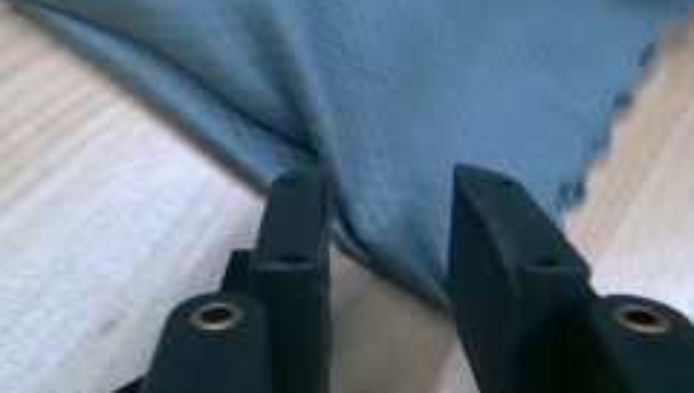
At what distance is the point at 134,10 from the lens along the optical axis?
0.125 m

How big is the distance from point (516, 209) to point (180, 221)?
0.062 metres

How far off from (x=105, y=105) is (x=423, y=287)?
72 mm

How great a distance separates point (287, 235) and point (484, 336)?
28mm

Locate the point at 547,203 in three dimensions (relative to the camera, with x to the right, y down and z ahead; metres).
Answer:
(0.036, 0.001, 0.114)

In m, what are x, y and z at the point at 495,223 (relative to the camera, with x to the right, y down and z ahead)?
(0.018, 0.003, 0.078)

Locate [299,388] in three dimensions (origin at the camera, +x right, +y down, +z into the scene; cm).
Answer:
(-0.6, 2.3, 7.5)

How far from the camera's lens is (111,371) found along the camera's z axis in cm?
10.2

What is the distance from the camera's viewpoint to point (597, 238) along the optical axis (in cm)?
12.4

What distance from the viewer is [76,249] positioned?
4.34 inches

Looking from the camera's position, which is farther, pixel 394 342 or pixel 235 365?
pixel 394 342

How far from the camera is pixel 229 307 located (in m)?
0.069

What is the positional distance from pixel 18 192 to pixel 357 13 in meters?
0.073

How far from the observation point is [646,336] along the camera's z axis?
65mm

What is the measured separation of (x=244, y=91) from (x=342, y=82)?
0.71 inches

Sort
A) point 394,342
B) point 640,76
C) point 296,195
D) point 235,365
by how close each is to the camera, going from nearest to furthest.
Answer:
point 235,365 < point 296,195 < point 394,342 < point 640,76

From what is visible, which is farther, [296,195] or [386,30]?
[386,30]

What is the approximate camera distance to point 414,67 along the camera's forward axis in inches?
4.76

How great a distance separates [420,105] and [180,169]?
0.047 metres

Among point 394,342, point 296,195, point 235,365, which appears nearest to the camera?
point 235,365

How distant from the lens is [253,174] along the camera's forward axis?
0.383 feet

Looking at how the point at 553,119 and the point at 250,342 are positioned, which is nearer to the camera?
the point at 250,342

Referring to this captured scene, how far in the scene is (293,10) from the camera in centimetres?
11.7
